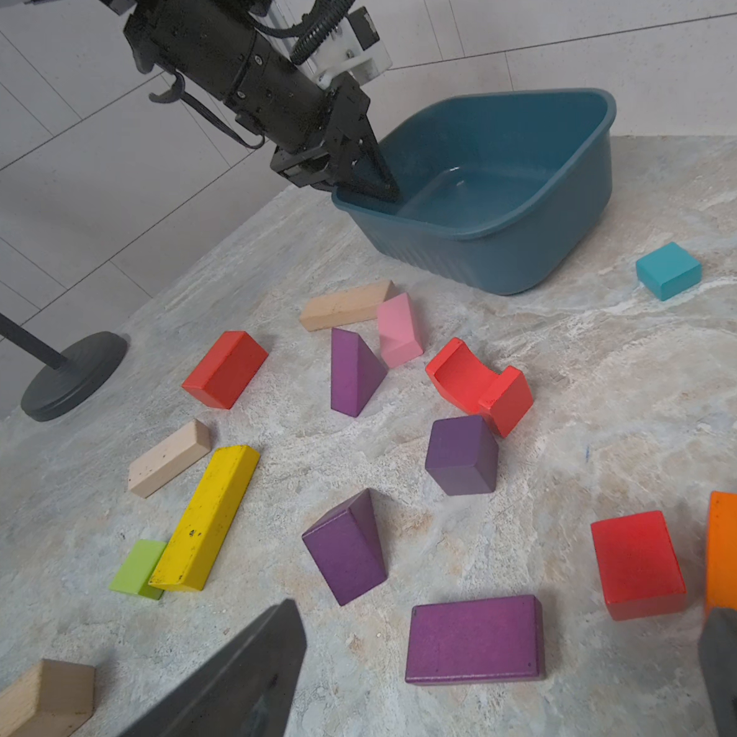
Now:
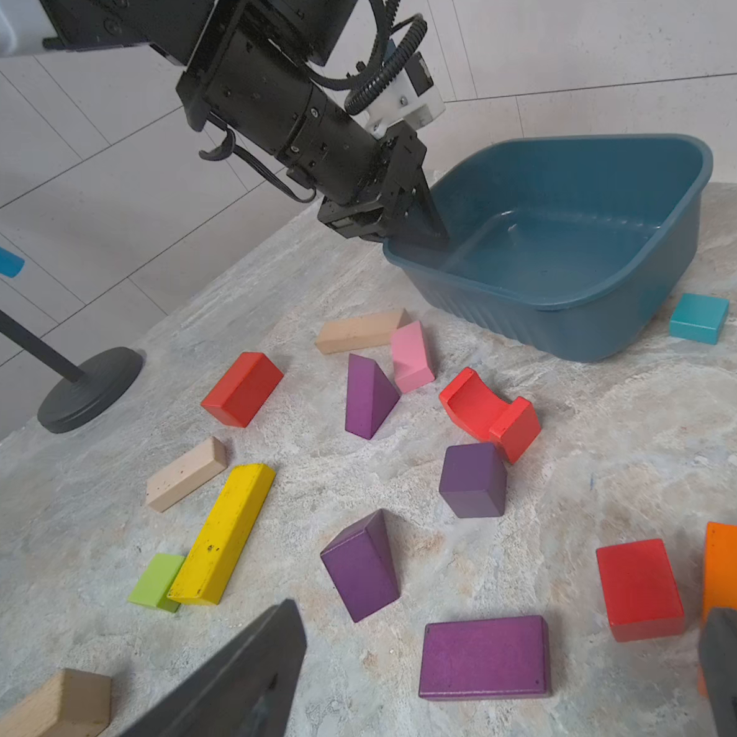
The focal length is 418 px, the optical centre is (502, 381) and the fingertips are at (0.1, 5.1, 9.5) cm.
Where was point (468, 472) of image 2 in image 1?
[456, 446]
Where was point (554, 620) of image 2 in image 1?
[548, 599]
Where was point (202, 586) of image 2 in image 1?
[183, 572]
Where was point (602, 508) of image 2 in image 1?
[598, 481]
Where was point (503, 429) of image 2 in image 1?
[493, 400]
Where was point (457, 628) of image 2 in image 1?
[446, 609]
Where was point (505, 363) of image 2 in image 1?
[496, 333]
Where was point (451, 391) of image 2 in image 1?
[437, 363]
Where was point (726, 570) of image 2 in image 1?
[732, 544]
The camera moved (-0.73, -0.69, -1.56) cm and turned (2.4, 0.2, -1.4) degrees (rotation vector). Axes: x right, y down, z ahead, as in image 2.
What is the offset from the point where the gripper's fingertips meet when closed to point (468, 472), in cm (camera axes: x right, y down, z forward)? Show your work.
Same point in image 1: (456, 446)
Lens distortion: small
Without the rotation = (456, 446) rotated by (-2.4, -0.2, 1.4) degrees = (452, 463)
Disparity in x = 452 − 468 = -16 px
Pixels from centre = 452 − 502 = -50 px
Depth = (focal length × move right − pixels from centre × move ahead) ÷ disparity = (418 × (-0.73) − (-50) × (-1.56)) ÷ (-16) = (-305.14 − 78) ÷ (-16) = -383.14 ÷ (-16) = 23.9 cm
Right of the camera ≈ -1.9 cm
Down from the camera ≈ 4.8 cm
From the fingertips = (right, down, depth) − fingertips = (-1.9, 4.8, 23.9) − (0.1, 5.1, 9.5) = (-2.0, -0.3, 14.4) cm
Between the fingers? no
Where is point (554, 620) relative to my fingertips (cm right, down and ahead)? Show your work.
Same point in image 1: (548, 599)
Lens distortion: small
Without the rotation = (548, 599) rotated by (-2.4, -0.2, 1.4) degrees = (542, 623)
Disparity in x = 542 − 554 = -12 px
Pixels from centre = 542 − 502 = 40 px
Depth = (focal length × move right − pixels from centre × move ahead) ÷ disparity = (418 × (-0.73) − 40 × (-1.56)) ÷ (-12) = (-305.14 − (-62.4)) ÷ (-12) = -242.74 ÷ (-12) = 20.2 cm
Right of the camera ≈ 2.6 cm
Down from the camera ≈ 10.8 cm
From the fingertips = (right, down, depth) − fingertips = (2.6, 10.8, 20.2) − (0.1, 5.1, 9.5) = (2.5, 5.7, 10.7) cm
Between the fingers? no
